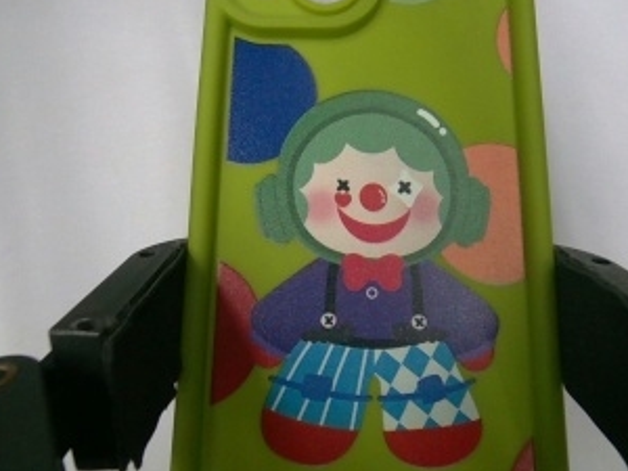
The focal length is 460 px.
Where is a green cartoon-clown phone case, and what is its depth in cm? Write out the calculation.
Position in the image: (371, 356)
Edge pixels: (189, 232), (549, 232)
Size in pixels = 549 − 189 = 360 px
Actual size ≈ 6.4 cm
Depth = focal length × actual size ÷ size in pixels = 460 × 6.4 ÷ 360 = 8.2 cm
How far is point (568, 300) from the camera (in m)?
0.08
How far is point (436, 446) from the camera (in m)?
0.07
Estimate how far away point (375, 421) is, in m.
0.07
